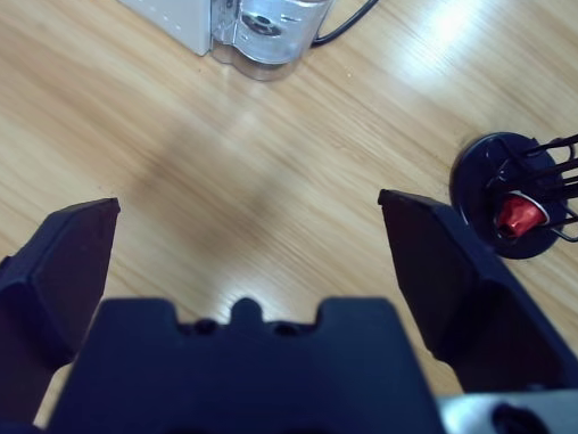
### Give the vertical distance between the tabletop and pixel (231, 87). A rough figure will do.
0 cm

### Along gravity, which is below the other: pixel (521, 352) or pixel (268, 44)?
pixel (268, 44)

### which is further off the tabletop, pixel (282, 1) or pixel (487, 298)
pixel (487, 298)

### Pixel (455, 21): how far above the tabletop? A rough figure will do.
0 cm

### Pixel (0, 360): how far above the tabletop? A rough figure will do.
19 cm

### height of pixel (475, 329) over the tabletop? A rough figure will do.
19 cm

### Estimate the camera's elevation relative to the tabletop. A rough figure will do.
26 cm

